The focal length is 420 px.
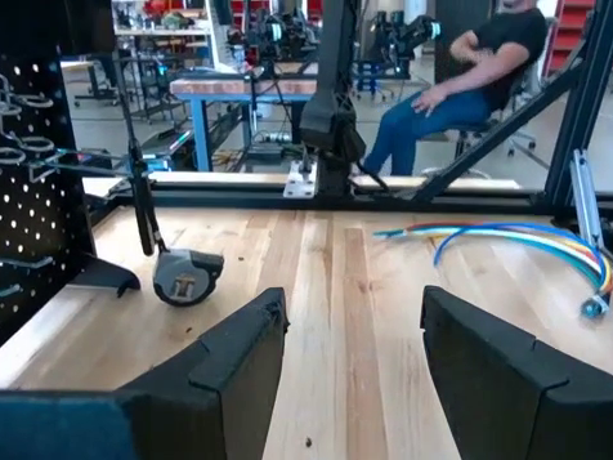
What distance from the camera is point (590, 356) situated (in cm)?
37.8

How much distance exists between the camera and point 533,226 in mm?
604

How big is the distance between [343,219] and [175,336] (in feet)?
1.078

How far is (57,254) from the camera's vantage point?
448mm

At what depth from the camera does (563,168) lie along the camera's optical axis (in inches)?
24.96

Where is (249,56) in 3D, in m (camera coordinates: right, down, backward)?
(-0.295, -0.901, -2.176)

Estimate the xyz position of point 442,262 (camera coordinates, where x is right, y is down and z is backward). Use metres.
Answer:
(0.177, 0.042, -0.536)

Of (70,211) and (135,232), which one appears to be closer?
(70,211)

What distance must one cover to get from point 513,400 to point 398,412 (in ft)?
0.950

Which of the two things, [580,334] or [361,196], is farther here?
[361,196]

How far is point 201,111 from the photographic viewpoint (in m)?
1.912

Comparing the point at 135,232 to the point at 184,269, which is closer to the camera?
the point at 184,269

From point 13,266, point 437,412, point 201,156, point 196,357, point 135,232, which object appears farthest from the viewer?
point 201,156

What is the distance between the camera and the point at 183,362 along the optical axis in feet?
0.215

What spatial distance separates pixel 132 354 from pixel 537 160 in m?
3.616

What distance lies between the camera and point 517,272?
0.512m

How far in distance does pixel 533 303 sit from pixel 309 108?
1.314 ft

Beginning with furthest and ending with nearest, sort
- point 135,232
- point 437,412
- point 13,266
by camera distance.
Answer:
point 135,232, point 13,266, point 437,412

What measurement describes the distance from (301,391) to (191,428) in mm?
320

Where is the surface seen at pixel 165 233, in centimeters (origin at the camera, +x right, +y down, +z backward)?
(-20.5, 0.6, -61.5)

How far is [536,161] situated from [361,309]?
3569mm

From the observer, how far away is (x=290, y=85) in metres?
1.813

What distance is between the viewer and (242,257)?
55.0 cm
